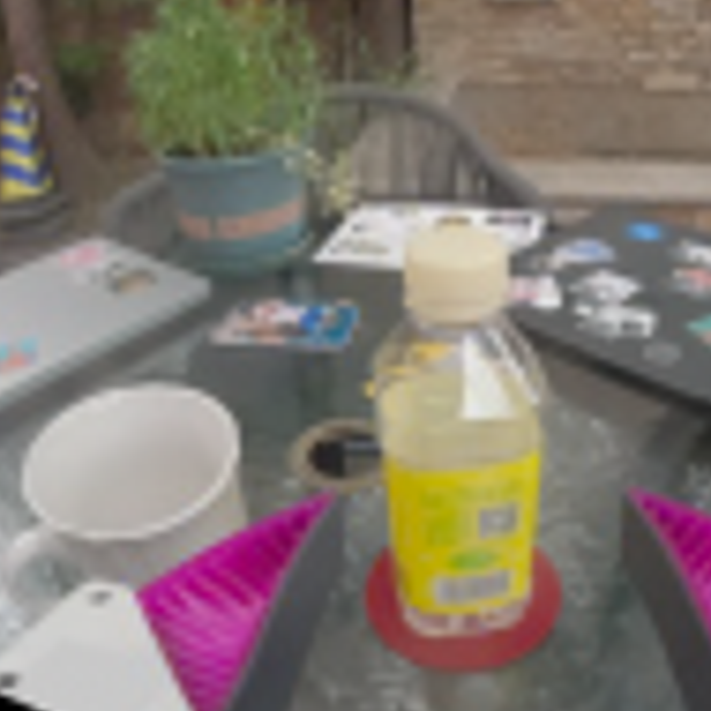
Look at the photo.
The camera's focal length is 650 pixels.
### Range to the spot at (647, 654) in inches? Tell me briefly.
9.4 in, roughly.

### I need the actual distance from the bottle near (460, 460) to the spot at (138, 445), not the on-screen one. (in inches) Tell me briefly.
Estimated: 6.3 in.

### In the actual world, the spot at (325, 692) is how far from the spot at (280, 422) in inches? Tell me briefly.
Approximately 7.7 in.

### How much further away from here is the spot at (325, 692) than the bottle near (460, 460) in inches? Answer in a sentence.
The gap is 1.4 in.

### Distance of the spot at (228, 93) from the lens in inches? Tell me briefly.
21.1 in or so.

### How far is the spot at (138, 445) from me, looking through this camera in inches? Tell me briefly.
Roughly 11.6 in.

